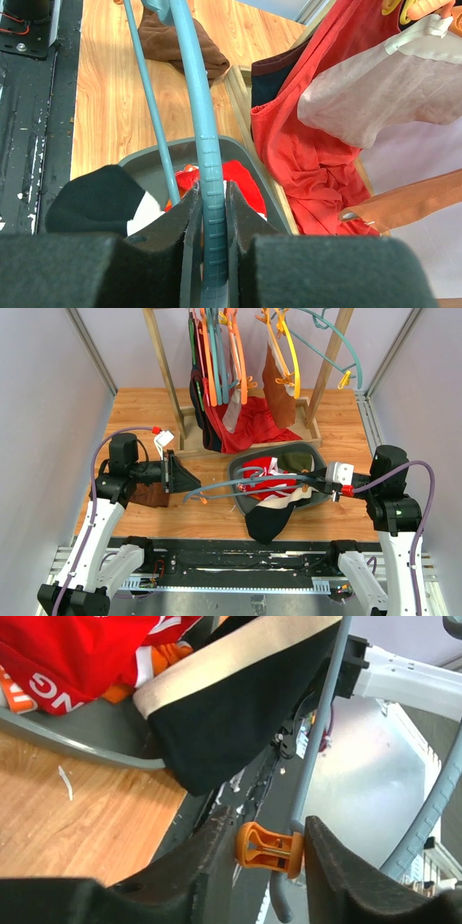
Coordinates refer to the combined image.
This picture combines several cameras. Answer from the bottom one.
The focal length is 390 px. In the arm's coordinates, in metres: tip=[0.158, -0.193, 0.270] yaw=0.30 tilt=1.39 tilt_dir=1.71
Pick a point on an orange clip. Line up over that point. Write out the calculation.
Orange clip: pixel (261, 845)
Spot straight below the gripper: (60, 888)
Error right in the picture ≈ -0.011 m (measured parallel to the ground, though from here the point appears right of the landing spot)
Error up in the picture ≈ -0.014 m (measured parallel to the ground, though from here the point appears above the landing spot)
Picture right, in the arm's axes = (cos(yaw), sin(yaw)) = (cos(0.30), sin(0.30)) = (0.955, 0.296)
Picture up, in the arm's axes = (-sin(yaw), cos(yaw)) = (-0.296, 0.955)
Move = error right × picture right + error up × picture up = -0.011 × (0.955, 0.296) + (-0.014) × (-0.296, 0.955) = (-0.006, -0.017) m
New position = tip + move = (0.158, -0.193) + (-0.006, -0.017) = (0.152, -0.210) m
Length of the move = √((-0.006)² + (-0.017)²) = 0.018 m
Lined up already (within 0.02 m)? 0.018 < 0.02, so yes
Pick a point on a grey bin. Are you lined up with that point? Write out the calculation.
Grey bin: pixel (21, 721)
Spot straight below the gripper: (60, 888)
Error right in the picture ≈ -0.073 m
Error up in the picture ≈ 0.106 m
Picture right, in the arm's axes = (cos(yaw), sin(yaw)) = (cos(0.30), sin(0.30)) = (0.955, 0.296)
Picture up, in the arm's axes = (-sin(yaw), cos(yaw)) = (-0.296, 0.955)
Move = error right × picture right + error up × picture up = -0.073 × (0.955, 0.296) + 0.106 × (-0.296, 0.955) = (-0.101, 0.080) m
New position = tip + move = (0.158, -0.193) + (-0.101, 0.080) = (0.057, -0.113) m
Length of the move = √((-0.101)² + 0.080²) = 0.129 m
Lined up (within 0.02 m)? 0.129 ≥ 0.02, so no
